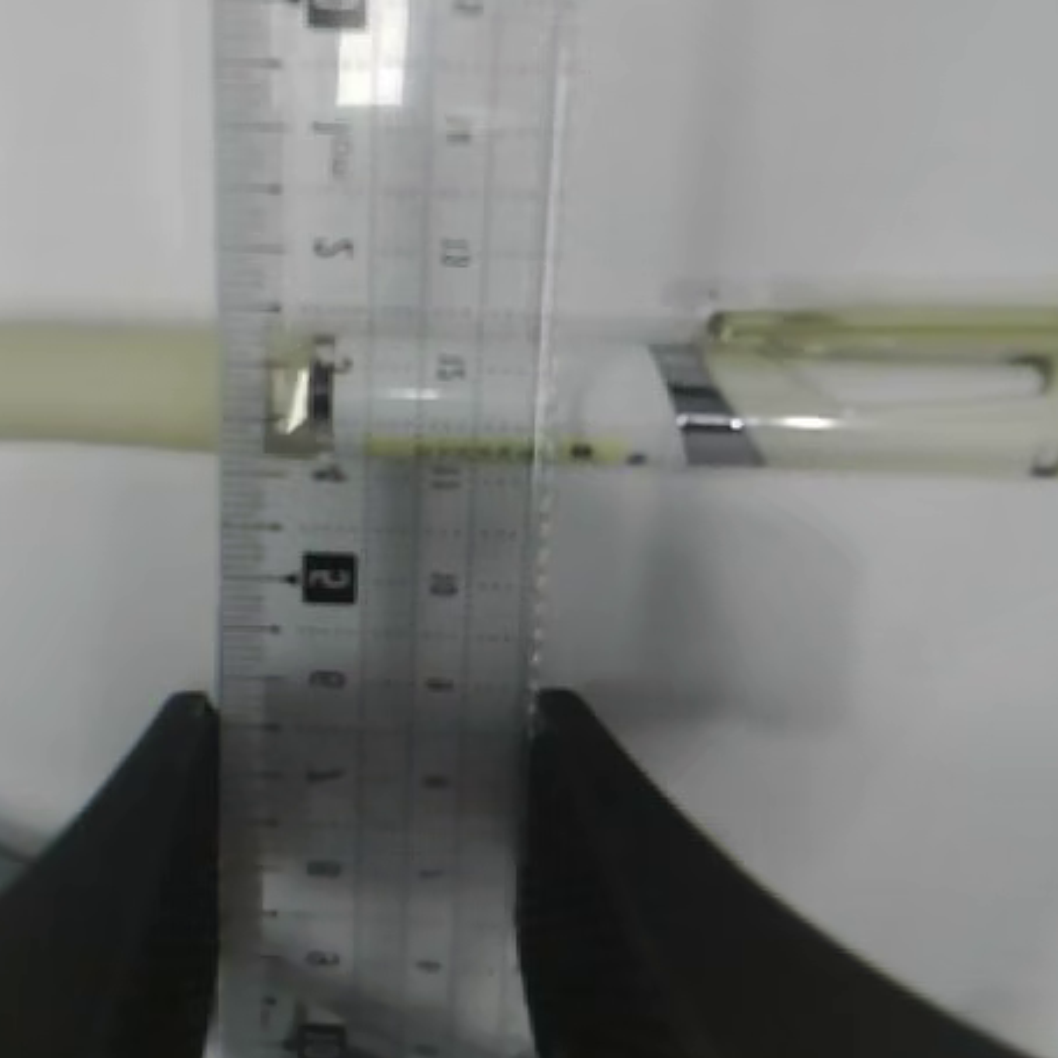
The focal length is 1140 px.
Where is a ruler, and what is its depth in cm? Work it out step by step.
Location: (384, 98)
Edge pixels: (222, 530), (540, 530)
Apparent size = 540 - 222 = 318 px
Actual size ≈ 2.9 cm
Distance = focal length * actual size / apparent size = 1140 * 2.9 / 318 = 10.4 cm
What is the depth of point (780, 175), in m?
0.106
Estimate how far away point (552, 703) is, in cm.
11.4
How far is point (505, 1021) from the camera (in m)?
0.116
